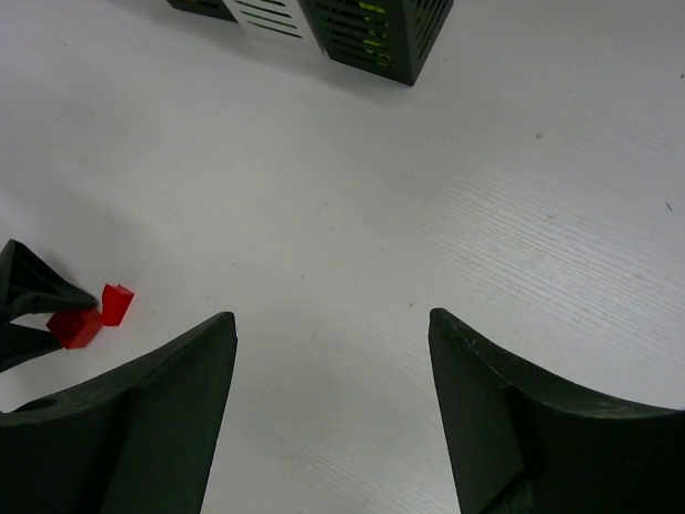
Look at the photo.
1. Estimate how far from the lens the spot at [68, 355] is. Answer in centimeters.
39.0
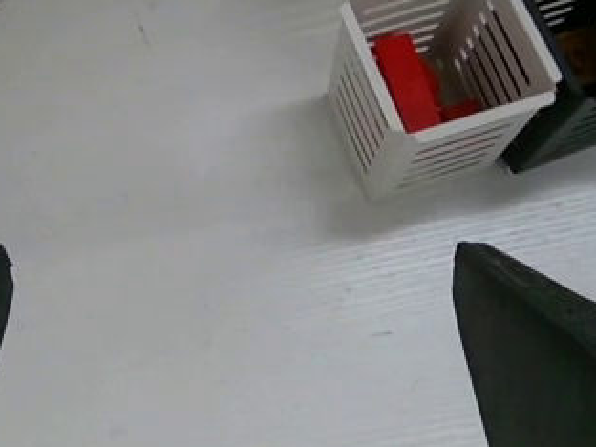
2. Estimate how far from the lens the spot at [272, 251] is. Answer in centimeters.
42.3
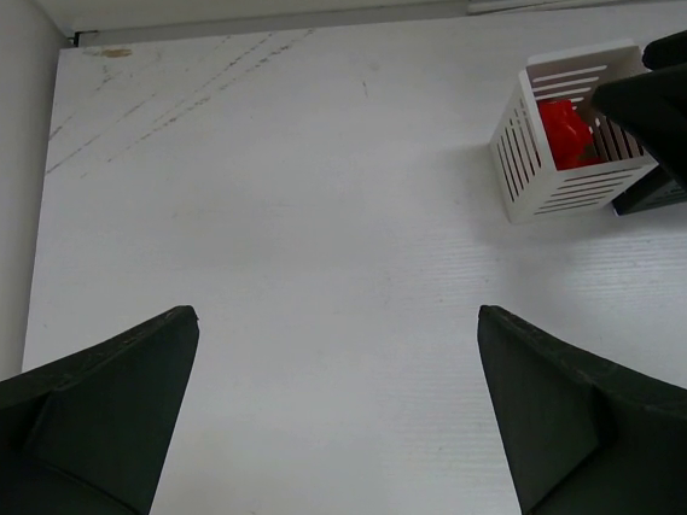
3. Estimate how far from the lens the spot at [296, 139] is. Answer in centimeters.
41.7
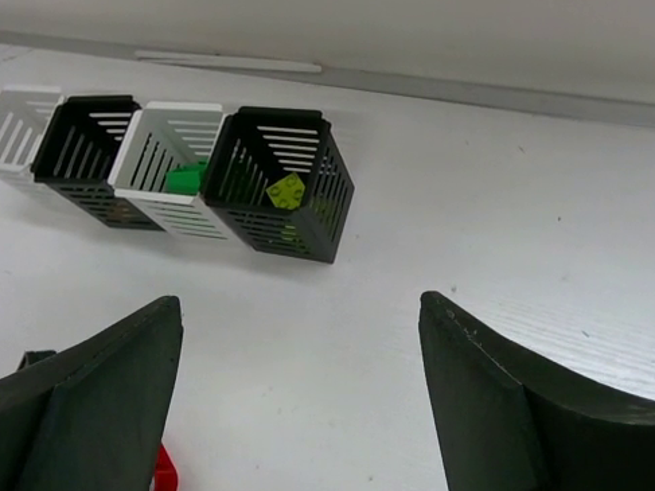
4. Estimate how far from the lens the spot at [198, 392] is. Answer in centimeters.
44.0
